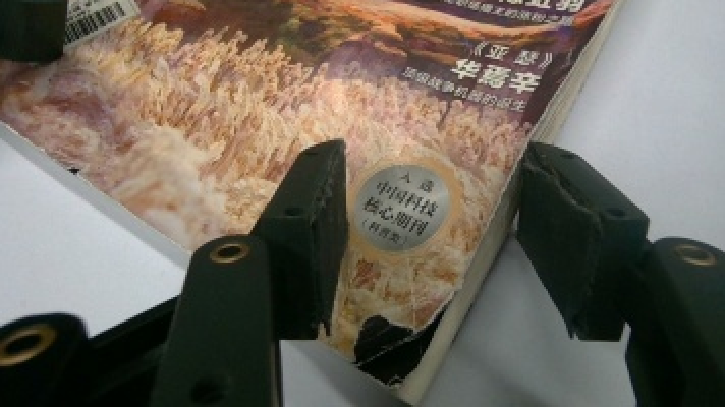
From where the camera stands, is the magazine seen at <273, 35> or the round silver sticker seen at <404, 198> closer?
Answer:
Should be the round silver sticker.
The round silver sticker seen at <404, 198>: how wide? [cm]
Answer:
About 2 centimetres, judging by the image.
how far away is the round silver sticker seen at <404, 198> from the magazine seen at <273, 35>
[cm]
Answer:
~7 centimetres
